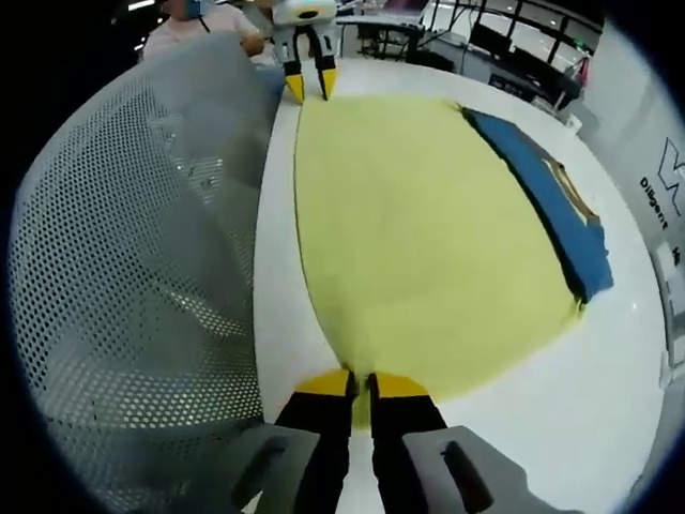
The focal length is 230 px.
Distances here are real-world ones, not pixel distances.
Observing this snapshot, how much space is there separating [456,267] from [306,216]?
116mm

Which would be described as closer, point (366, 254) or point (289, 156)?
point (366, 254)

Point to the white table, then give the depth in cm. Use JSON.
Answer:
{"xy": [280, 321], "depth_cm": 12.9}

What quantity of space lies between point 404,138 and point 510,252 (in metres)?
0.161

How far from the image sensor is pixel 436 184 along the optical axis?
188 millimetres

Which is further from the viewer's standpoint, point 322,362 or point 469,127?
point 469,127

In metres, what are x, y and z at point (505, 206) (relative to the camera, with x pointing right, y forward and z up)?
(0.153, 0.188, 0.063)

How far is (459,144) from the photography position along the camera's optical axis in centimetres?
22.6

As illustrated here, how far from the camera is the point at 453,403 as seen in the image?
0.113 metres

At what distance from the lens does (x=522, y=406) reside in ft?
0.361

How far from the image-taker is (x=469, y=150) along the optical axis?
223 mm

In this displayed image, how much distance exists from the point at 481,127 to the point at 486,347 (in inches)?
11.72

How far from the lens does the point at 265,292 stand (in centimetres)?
13.6

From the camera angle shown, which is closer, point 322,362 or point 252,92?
point 322,362

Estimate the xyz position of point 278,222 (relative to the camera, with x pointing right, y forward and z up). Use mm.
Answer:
(-57, 160, 34)

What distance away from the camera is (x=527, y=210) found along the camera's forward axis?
190mm

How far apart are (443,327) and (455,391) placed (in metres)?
0.043

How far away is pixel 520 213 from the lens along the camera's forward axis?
0.187 meters
